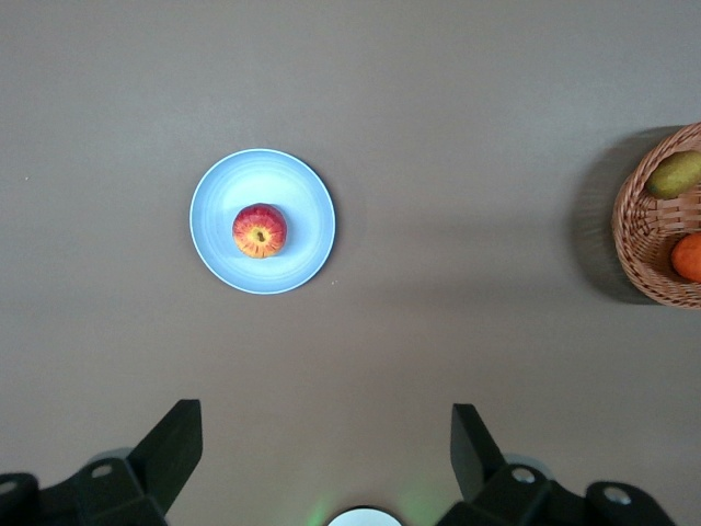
The apple is located 406 millimetres from the end effector's fingertips.
